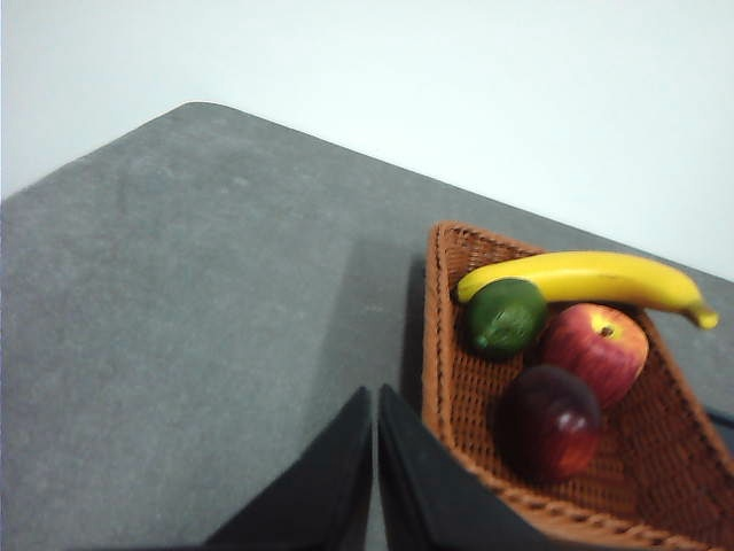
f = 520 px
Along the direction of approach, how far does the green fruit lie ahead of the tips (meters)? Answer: approx. 0.24 m
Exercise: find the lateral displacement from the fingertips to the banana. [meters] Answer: 0.17 m to the right
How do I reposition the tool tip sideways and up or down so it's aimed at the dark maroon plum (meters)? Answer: 0.10 m to the right, then 0.11 m down
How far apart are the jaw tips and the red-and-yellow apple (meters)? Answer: approx. 0.27 m
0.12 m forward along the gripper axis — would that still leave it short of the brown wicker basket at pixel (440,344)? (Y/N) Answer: Y
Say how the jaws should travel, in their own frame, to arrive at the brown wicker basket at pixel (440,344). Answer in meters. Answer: 0.04 m to the right, then 0.08 m down, then 0.18 m forward
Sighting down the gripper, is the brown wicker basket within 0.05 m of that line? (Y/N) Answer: N
